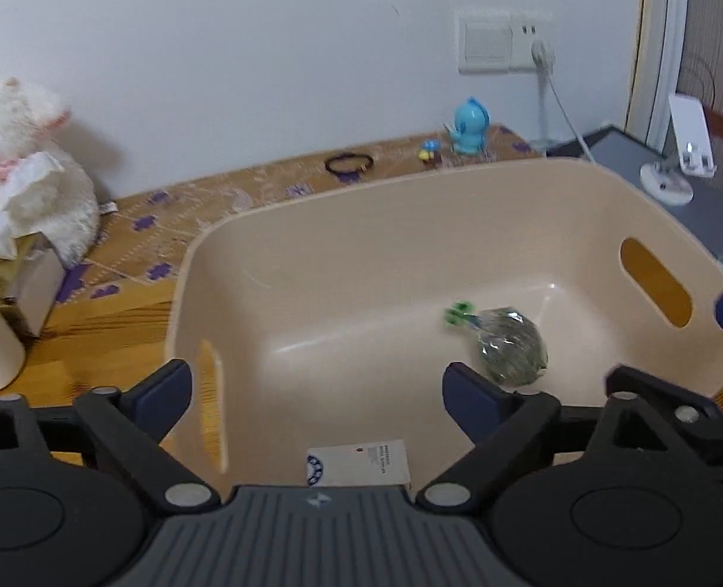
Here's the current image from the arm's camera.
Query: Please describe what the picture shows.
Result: Black robotic gripper parts extend over a large beige tub holding a small white box and a clear wrapped item with a green end, while a white plush toy, a blue figurine and other small items stand around it near a wall.
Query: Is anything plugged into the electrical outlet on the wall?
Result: Yes, a white plug with a cable is inserted into the outlet.
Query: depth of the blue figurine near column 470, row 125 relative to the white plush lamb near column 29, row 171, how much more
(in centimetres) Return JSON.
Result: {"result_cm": 17.7}
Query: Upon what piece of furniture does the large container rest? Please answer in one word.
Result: Table
